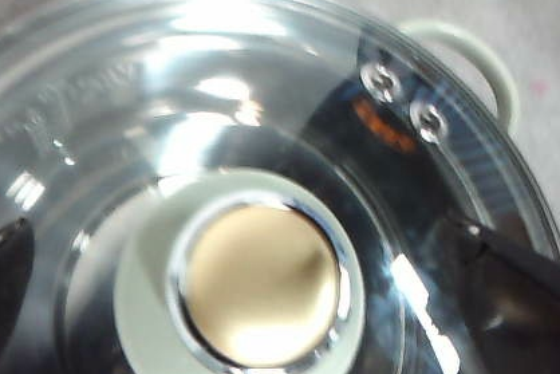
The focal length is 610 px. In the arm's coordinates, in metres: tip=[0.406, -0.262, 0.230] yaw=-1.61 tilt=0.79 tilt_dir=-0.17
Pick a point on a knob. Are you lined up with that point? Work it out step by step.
Knob: pixel (249, 292)
Going straight down, the gripper lands at: (228, 255)
Offset right in the picture ≈ 0.005 m
Offset up in the picture ≈ -0.009 m
Picture right, in the arm's axes = (cos(yaw), sin(yaw)) = (cos(-1.61), sin(-1.61)) = (-0.039, -0.999)
Picture up, in the arm's axes = (-sin(yaw), cos(yaw)) = (0.999, -0.039)
Move = offset right × picture right + offset up × picture up = 0.005 × (-0.039, -0.999) + (-0.009) × (0.999, -0.039) = (-0.009, -0.005) m
New position = tip + move = (0.406, -0.262) + (-0.009, -0.005) = (0.397, -0.267) m
Length of the move = √((-0.009)² + (-0.005)²) = 0.010 m
Lined up (within 0.02 m)? 0.010 < 0.02, so yes
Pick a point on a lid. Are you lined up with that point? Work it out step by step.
Lid: pixel (70, 138)
Going straight down, the gripper lands at: (228, 255)
Offset right in the picture ≈ -0.057 m
Offset up in the picture ≈ 0.064 m
Picture right, in the arm's axes = (cos(yaw), sin(yaw)) = (cos(-1.61), sin(-1.61)) = (-0.039, -0.999)
Picture up, in the arm's axes = (-sin(yaw), cos(yaw)) = (0.999, -0.039)
Move = offset right × picture right + offset up × picture up = -0.057 × (-0.039, -0.999) + 0.064 × (0.999, -0.039) = (0.066, 0.054) m
New position = tip + move = (0.406, -0.262) + (0.066, 0.054) = (0.472, -0.208) m
Length of the move = √(0.066² + 0.054²) = 0.085 m
Lined up (within 0.02 m)? 0.085 ≥ 0.02, so no
